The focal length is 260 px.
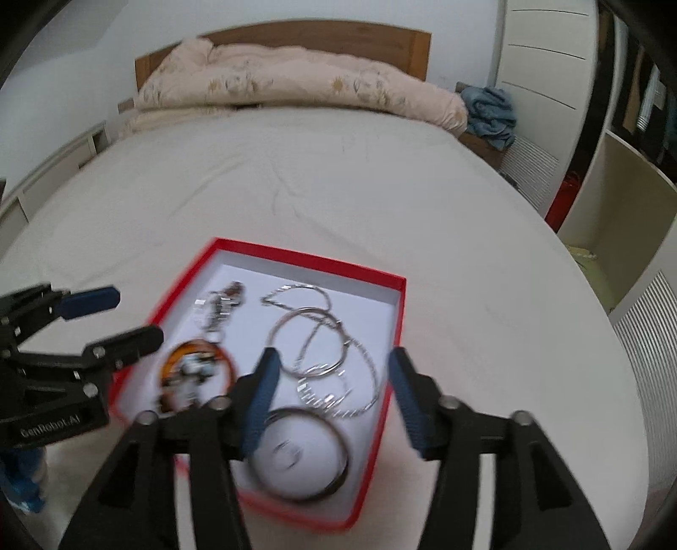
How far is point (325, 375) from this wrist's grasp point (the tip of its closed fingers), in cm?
7.8

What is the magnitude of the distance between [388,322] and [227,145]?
0.63m

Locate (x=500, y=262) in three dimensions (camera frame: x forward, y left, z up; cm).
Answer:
(31.8, -23.8, 3.2)

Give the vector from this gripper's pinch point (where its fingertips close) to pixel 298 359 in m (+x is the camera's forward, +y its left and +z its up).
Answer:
(0.078, 0.031, -0.026)

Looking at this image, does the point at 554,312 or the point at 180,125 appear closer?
the point at 554,312

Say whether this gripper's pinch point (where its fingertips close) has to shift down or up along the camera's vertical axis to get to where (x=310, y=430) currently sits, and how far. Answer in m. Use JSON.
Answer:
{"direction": "down", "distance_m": 0.070}

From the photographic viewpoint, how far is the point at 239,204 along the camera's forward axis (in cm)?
37.2

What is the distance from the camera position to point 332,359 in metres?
0.21

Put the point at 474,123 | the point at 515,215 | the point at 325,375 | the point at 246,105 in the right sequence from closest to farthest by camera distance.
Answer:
the point at 325,375 < the point at 515,215 < the point at 246,105 < the point at 474,123

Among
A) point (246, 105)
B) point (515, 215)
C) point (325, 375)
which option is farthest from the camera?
point (246, 105)

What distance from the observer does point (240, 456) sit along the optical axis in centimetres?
6.2

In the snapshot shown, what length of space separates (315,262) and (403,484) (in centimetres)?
20.7

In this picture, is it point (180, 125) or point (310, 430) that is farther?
point (180, 125)

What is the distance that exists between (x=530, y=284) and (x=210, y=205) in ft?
1.64

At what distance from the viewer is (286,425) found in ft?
0.55

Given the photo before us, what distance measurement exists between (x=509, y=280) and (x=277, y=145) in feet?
1.88

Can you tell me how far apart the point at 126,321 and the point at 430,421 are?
0.30 metres

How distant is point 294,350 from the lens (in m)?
0.21

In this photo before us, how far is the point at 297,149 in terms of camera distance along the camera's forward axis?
54.3 centimetres

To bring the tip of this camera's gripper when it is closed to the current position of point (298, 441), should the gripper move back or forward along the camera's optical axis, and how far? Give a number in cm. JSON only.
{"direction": "forward", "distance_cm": 3.1}

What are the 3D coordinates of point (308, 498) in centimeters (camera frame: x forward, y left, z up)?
(13.1, 1.8, -14.5)

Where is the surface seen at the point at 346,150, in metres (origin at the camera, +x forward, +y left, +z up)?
(0.551, -0.028, 0.313)

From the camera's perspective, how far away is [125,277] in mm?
262

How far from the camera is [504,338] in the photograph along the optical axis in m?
0.23

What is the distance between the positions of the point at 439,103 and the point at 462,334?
3.519ft

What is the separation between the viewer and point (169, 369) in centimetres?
18.3

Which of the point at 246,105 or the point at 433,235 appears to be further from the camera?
the point at 246,105
